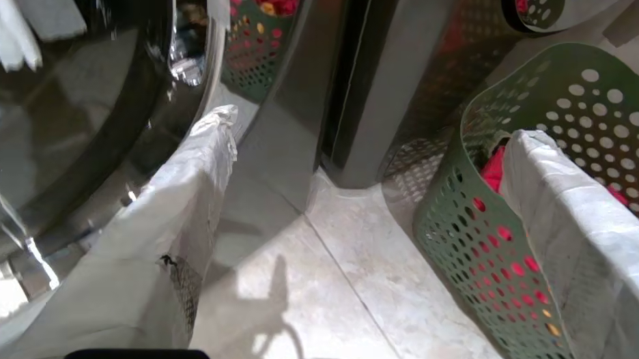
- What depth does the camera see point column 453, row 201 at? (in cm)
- Approx. 55.2 centimeters.
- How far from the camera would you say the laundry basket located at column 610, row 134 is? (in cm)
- Approx. 61.5 centimeters.
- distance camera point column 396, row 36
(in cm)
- Approx. 38.5 centimeters.
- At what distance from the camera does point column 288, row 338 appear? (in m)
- Approx. 0.711 meters.
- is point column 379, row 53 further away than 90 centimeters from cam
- Nope.
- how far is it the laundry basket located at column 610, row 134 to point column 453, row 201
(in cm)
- Approx. 27.1 centimeters.
